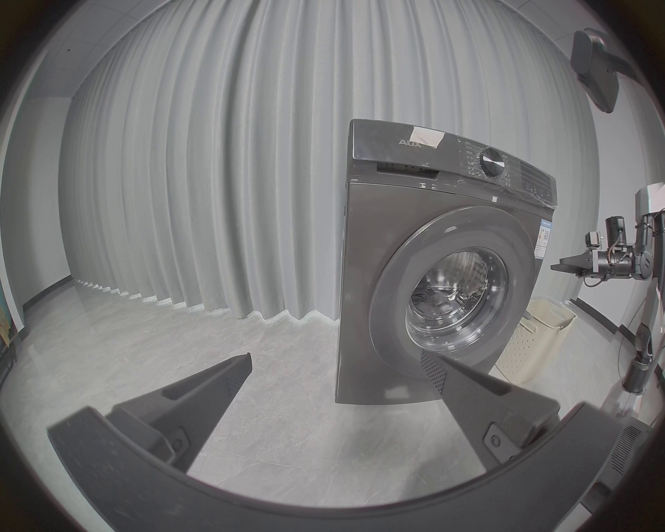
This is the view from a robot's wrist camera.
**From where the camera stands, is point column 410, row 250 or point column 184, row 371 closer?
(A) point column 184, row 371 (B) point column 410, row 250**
(B)

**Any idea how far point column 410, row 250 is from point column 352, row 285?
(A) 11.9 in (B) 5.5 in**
(B)

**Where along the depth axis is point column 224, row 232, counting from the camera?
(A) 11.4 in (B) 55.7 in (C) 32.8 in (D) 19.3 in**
(C)

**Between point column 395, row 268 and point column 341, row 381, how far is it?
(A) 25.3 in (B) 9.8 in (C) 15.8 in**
(C)

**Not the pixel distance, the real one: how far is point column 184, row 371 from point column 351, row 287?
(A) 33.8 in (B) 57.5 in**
(A)

